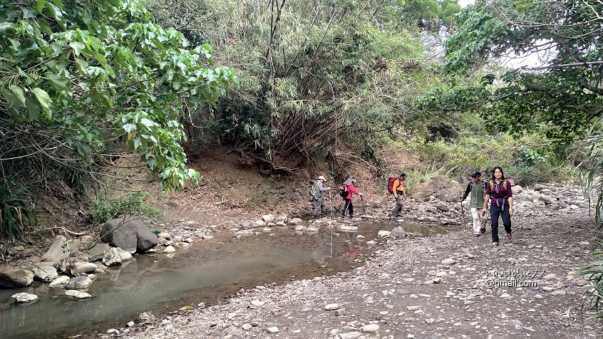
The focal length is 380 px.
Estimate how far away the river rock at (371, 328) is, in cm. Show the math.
Edges: (360, 330), (379, 327)
Physical size ≈ 20.6 cm
Size in pixels = √((379 - 360)² + (330 - 327)²) = 19 px
Depth = focal length · physical size / size in pixels = 380 · 20.6 / 19 = 412.0 cm
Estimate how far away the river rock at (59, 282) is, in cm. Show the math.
Edges: (49, 287), (67, 276)
Physical size ≈ 38.5 cm
Size in pixels = √((67 - 49)² + (287 - 276)²) = 21 px
Depth = focal length · physical size / size in pixels = 380 · 38.5 / 21 = 696.7 cm
